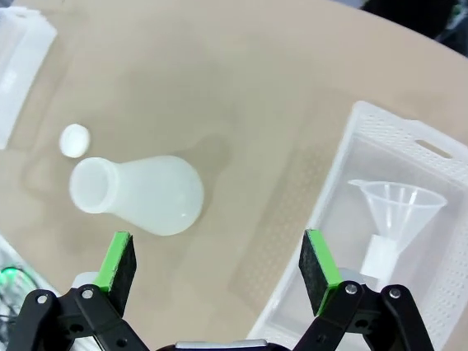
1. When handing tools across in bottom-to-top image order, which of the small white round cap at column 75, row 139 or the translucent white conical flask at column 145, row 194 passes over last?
the small white round cap
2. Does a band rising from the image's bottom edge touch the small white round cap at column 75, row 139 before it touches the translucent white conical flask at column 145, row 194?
no
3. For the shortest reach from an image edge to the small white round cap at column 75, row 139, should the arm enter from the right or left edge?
left
